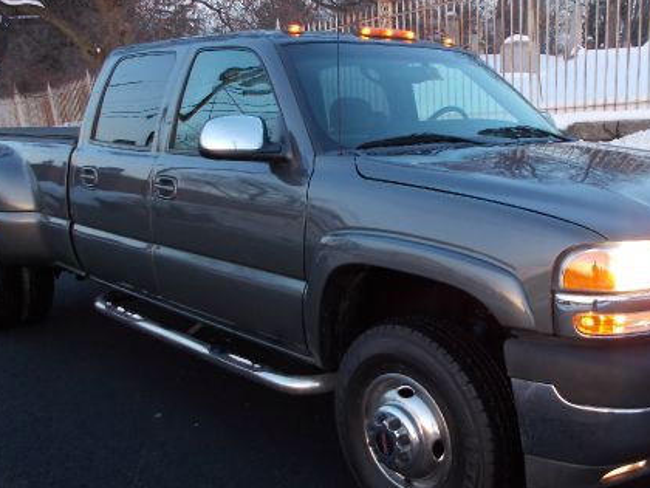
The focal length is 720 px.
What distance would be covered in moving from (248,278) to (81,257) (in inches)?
72.0

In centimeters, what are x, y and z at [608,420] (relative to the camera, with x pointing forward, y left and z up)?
(202, -83, -51)

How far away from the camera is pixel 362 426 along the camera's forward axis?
278 centimetres

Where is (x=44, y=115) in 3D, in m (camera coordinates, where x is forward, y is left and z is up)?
(23.86, 8.86, 4.06)

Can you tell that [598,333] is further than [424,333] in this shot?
No

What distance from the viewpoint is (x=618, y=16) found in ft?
29.1

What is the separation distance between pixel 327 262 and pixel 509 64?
854 cm

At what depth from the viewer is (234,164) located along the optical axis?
325 cm

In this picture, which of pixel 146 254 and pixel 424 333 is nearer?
pixel 424 333

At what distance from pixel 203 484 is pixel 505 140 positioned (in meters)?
2.05

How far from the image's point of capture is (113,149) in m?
4.21

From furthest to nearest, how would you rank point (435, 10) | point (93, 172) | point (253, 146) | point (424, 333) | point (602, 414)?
1. point (435, 10)
2. point (93, 172)
3. point (253, 146)
4. point (424, 333)
5. point (602, 414)

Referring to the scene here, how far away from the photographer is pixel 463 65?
12.9ft

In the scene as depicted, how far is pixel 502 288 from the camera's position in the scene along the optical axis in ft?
7.15

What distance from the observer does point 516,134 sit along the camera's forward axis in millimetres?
3484

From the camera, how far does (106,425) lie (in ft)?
12.2

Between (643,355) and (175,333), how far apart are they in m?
2.45

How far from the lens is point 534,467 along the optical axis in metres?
2.18

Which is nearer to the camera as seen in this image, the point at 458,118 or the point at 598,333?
the point at 598,333

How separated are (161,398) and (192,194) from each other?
49.3 inches

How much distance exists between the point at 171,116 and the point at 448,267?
2020mm

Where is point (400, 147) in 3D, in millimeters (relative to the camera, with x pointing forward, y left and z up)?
(3047, -320, 406)

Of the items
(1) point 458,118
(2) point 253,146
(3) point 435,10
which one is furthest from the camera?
(3) point 435,10
